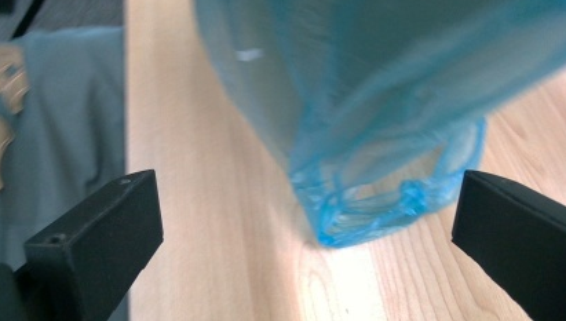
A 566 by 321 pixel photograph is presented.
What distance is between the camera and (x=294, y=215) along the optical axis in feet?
0.762

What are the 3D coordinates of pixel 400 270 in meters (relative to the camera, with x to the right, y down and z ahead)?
(0.088, 0.083, 0.226)

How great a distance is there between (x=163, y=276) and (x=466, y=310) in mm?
221

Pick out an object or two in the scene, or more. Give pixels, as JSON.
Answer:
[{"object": "blue bag", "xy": [375, 134]}]

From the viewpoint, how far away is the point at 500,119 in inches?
11.24

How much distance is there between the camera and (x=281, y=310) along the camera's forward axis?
20.7 cm

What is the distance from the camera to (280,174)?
0.243 m

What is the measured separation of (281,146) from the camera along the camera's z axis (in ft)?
0.776

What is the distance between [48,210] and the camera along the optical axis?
29.3cm

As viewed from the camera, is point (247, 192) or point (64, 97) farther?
point (64, 97)

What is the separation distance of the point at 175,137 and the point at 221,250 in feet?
0.323

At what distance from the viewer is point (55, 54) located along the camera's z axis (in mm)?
344

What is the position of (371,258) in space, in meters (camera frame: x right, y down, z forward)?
(0.067, 0.074, 0.227)

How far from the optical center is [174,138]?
244mm

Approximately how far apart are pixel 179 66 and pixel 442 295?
0.286 metres

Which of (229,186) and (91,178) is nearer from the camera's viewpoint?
(229,186)

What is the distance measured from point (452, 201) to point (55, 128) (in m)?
0.398

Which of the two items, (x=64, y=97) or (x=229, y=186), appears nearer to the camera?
(x=229, y=186)
